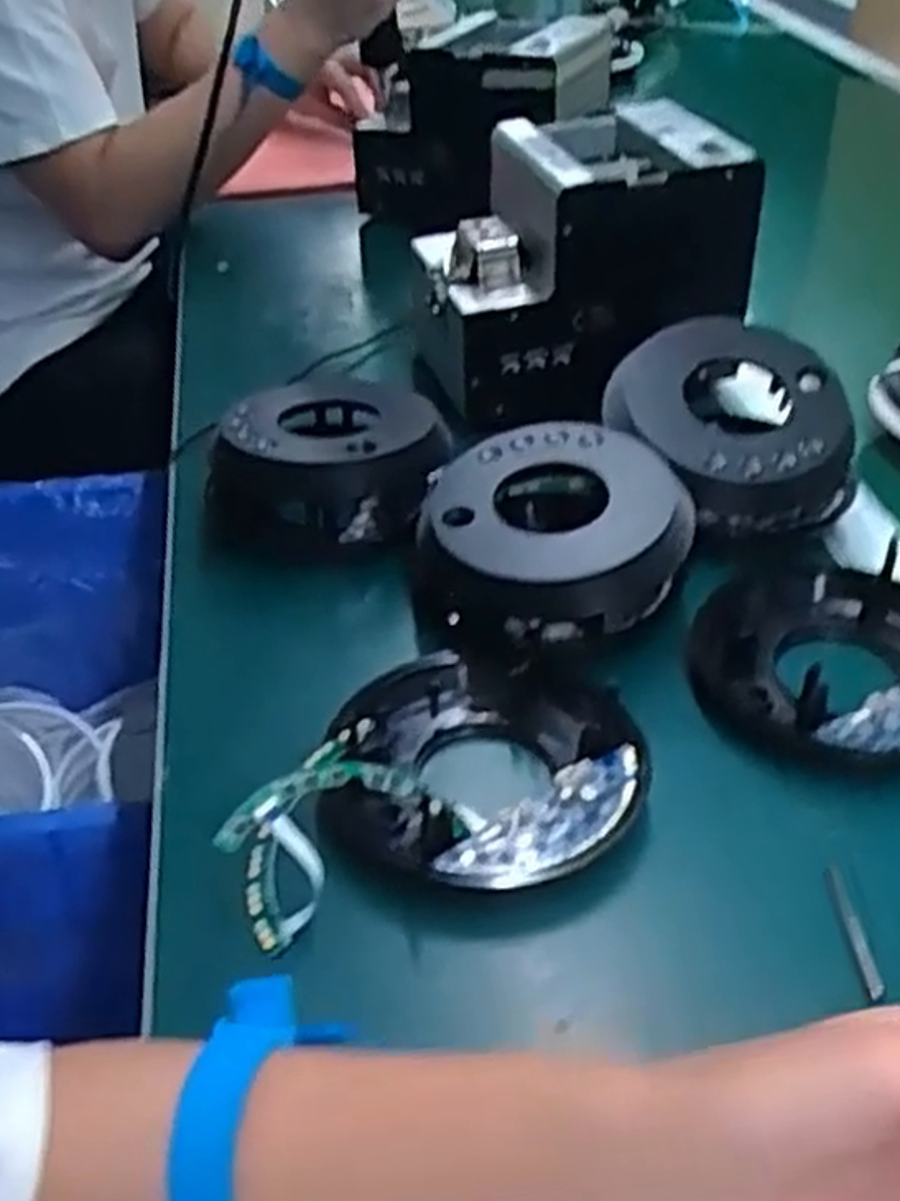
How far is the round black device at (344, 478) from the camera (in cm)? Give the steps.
Edges: (208, 458), (450, 457)
Real size ≈ 13.1 cm
Size in pixels = √((450 − 208)² + (458 − 457)²) = 242 px
Focal length ≈ 1170 px
Distance from the camera = focal length × real size / size in pixels = 1170 × 13.1 / 242 = 63.3 cm
